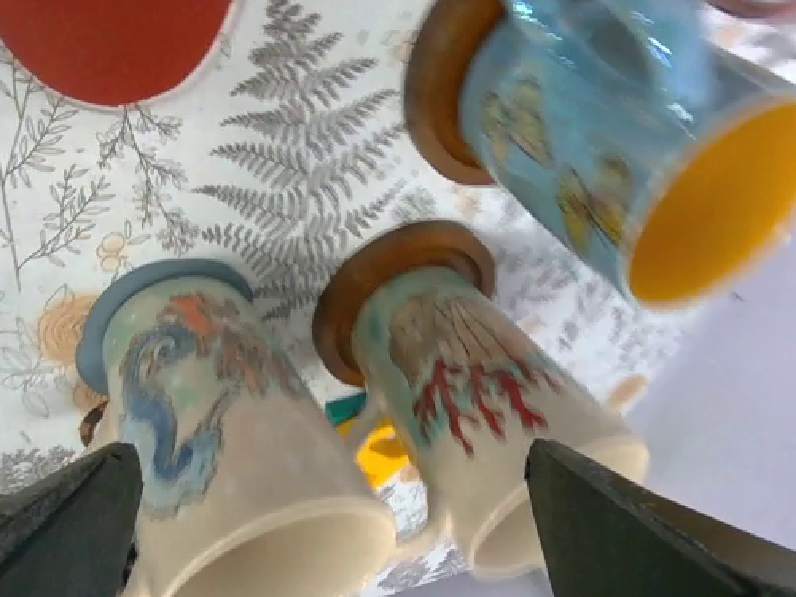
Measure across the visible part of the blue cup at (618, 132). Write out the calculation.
True span ~ 8.4 cm
Endpoints: (541, 222), (704, 35)
Span in pixels = sqrt((704 - 541)**2 + (222 - 35)**2) = 248 px
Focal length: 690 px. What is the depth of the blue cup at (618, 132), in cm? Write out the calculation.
Distance = focal length * true span / span in pixels = 690 * 8.4 / 248 = 23.4 cm
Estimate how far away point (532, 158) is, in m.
0.257
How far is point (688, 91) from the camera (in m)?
0.204
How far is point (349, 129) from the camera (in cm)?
29.8
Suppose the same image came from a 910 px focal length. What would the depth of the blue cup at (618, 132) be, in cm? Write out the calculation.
Distance = focal length * true span / span in pixels = 910 * 8.4 / 248 = 30.8 cm
